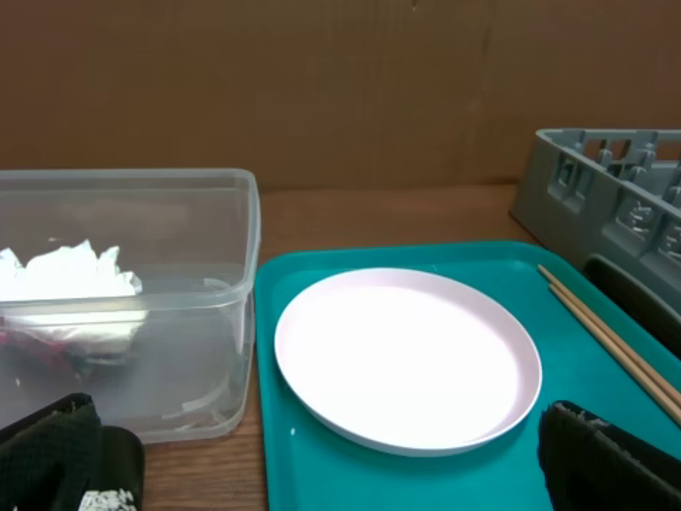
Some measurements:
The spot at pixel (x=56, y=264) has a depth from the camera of 323 mm.
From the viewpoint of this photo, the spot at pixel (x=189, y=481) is 254 mm away.
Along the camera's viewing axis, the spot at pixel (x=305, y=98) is 561 mm out.
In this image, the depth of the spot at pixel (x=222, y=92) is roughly 540 mm.
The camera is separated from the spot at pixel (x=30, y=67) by 489 mm.
